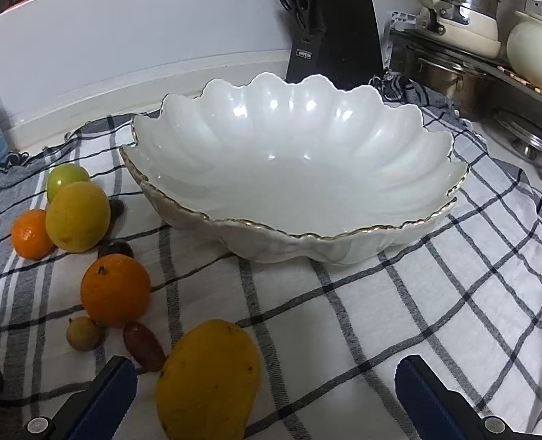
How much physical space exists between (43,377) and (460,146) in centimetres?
51.6

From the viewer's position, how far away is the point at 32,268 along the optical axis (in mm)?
216

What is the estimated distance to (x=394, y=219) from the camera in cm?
24.3

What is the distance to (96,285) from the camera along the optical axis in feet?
0.540

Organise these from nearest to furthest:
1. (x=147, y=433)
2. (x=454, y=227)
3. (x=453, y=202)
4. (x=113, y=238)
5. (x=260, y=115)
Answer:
(x=147, y=433), (x=453, y=202), (x=113, y=238), (x=454, y=227), (x=260, y=115)

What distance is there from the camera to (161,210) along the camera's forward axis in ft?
0.610

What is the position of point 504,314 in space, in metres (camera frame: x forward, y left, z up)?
(0.189, -0.184, -0.066)

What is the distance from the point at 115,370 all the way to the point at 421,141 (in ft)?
1.014

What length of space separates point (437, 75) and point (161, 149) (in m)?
0.487

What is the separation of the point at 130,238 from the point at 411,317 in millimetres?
223

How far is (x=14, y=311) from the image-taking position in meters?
0.182

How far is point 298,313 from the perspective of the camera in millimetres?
194

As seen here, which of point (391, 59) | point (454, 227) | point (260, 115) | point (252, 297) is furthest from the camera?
point (391, 59)

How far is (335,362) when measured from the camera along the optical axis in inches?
6.60

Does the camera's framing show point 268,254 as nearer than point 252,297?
Yes

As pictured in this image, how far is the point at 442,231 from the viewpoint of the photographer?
0.257 m

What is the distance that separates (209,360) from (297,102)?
30.8 centimetres

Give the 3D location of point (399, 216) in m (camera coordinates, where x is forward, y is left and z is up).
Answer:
(0.243, -0.104, 0.005)

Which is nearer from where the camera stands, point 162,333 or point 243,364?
point 243,364

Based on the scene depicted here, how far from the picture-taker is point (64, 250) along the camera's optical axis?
21.5 centimetres

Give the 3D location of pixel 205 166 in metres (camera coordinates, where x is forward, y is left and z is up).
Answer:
(0.304, 0.063, 0.053)

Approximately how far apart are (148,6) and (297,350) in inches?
20.46

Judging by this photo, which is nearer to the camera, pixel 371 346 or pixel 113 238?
pixel 371 346
